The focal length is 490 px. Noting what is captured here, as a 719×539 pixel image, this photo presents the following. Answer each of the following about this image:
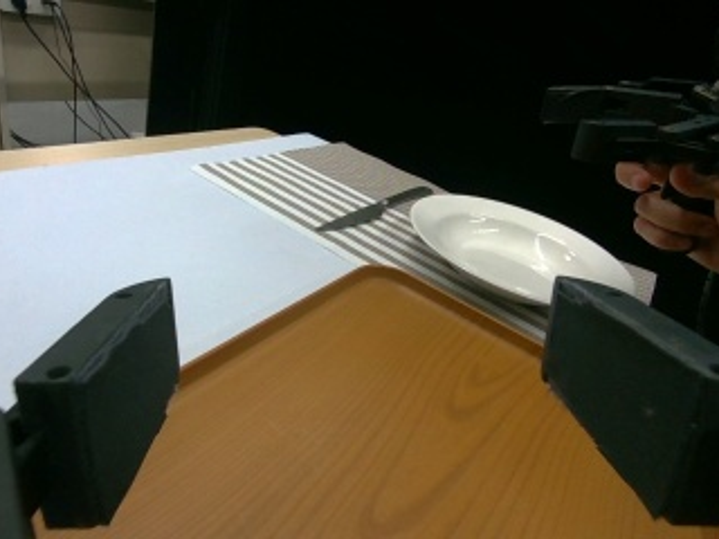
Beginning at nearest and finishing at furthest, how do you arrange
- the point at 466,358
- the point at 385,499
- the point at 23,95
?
the point at 385,499 < the point at 466,358 < the point at 23,95

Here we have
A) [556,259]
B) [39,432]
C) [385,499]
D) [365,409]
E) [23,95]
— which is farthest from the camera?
[23,95]

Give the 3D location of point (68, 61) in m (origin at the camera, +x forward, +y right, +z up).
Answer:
(1.577, -0.987, 0.707)

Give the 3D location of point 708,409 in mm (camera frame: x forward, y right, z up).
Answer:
(68, 46, -19)

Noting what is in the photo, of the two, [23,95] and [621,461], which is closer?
[621,461]

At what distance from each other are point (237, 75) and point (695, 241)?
107.9 centimetres

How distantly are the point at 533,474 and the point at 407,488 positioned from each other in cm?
7.9

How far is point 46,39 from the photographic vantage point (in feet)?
4.958

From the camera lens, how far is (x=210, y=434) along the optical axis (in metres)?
0.238

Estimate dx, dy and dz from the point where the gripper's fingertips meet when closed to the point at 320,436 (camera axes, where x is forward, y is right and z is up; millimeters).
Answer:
(143, -22, -81)

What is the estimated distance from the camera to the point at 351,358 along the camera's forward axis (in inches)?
12.57

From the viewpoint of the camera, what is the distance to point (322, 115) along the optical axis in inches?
41.76

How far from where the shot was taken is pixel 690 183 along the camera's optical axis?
302 millimetres

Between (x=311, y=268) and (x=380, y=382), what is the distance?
13.6 centimetres

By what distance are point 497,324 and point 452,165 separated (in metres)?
0.589

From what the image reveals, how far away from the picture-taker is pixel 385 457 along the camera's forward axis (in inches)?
10.15

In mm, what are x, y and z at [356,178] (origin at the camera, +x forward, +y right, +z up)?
(637, -5, 118)

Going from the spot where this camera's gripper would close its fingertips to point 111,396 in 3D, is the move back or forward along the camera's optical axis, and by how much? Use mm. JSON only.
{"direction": "back", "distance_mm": 47}

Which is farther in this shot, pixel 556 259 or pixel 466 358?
pixel 556 259

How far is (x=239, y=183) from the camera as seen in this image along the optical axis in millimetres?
523

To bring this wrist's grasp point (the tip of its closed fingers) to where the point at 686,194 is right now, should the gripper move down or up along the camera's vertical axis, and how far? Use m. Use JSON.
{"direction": "up", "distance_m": 0.053}

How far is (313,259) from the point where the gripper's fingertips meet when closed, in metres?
0.313

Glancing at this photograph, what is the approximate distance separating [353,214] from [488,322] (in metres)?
0.201

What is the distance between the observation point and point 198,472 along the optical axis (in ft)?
0.714

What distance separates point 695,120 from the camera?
29.4 centimetres

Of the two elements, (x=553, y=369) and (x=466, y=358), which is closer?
(x=553, y=369)

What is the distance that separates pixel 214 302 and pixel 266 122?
2.995 feet
